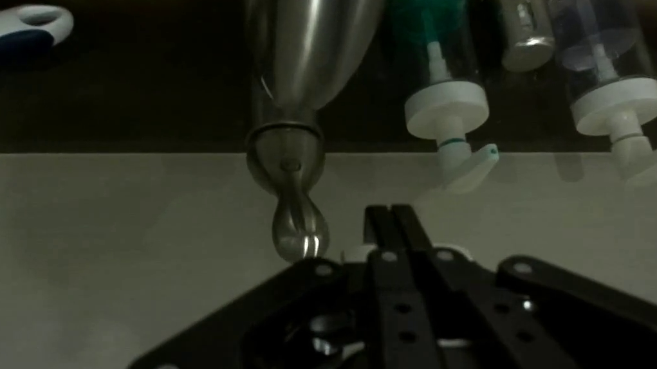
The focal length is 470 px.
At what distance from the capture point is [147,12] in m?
0.385

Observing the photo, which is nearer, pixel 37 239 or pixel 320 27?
pixel 320 27

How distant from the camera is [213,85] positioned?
40.9cm

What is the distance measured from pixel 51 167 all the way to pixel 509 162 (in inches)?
15.64

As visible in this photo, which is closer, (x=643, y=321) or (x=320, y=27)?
(x=643, y=321)

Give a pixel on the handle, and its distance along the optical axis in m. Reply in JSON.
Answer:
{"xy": [298, 221], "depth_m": 0.261}

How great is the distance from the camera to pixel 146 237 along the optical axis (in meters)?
0.371

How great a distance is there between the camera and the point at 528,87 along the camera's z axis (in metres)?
0.441

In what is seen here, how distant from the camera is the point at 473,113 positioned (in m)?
0.343

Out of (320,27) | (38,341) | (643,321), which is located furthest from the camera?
(38,341)

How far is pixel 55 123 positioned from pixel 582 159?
47.1 centimetres

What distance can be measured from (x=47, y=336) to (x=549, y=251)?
1.356 ft

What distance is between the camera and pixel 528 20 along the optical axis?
36.0 centimetres

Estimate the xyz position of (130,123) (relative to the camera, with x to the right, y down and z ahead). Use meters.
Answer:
(-0.167, -0.052, 0.392)

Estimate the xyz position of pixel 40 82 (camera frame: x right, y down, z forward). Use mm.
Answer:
(-239, -85, 384)

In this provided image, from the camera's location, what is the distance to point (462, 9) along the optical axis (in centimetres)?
37.2

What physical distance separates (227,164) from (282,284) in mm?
299

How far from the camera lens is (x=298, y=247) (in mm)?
256
